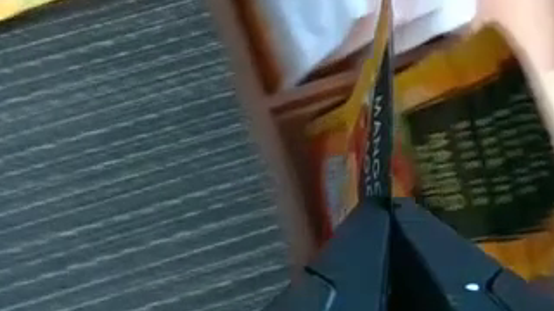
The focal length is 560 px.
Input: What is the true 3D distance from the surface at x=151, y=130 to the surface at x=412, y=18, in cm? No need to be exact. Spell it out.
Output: twelve centimetres
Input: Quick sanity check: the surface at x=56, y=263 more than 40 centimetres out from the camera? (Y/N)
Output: N
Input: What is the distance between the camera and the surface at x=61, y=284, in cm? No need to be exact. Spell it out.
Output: twenty-two centimetres
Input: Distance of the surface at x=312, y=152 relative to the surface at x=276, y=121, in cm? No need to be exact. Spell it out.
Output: two centimetres
